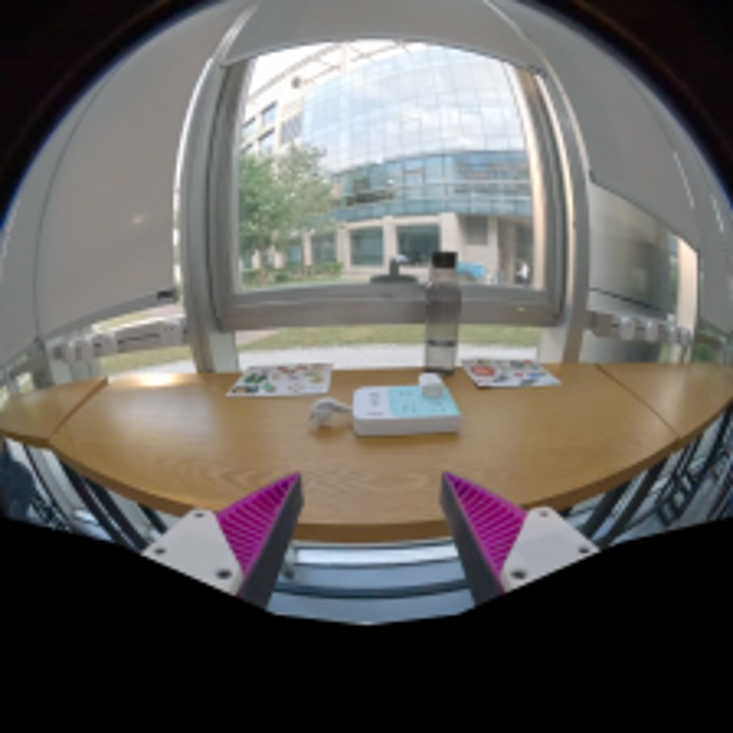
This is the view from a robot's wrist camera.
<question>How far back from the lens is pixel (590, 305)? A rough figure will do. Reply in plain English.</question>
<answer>That's 0.71 m.</answer>
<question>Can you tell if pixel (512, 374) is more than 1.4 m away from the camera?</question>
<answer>No.</answer>
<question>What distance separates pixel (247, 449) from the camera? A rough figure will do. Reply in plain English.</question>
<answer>Depth: 0.38 m.</answer>
